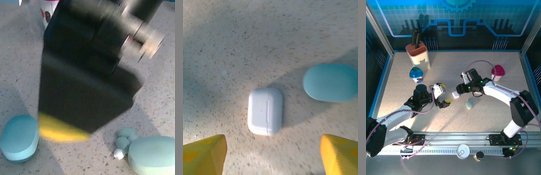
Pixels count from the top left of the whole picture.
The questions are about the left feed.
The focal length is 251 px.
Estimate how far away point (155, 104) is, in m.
0.35
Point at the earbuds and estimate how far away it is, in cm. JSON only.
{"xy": [121, 143], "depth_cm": 28.8}
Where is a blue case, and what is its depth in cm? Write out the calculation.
Location: (19, 137)
Edge pixels: (1, 138), (38, 138)
Span in pixels = 38 − 1 = 37 px
True span ≈ 4.3 cm
Depth = focal length × true span / span in pixels = 251 × 4.3 / 37 = 29.2 cm
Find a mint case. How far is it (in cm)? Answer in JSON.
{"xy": [157, 155], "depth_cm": 25.6}
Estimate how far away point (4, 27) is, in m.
0.54
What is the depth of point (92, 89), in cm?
13.7
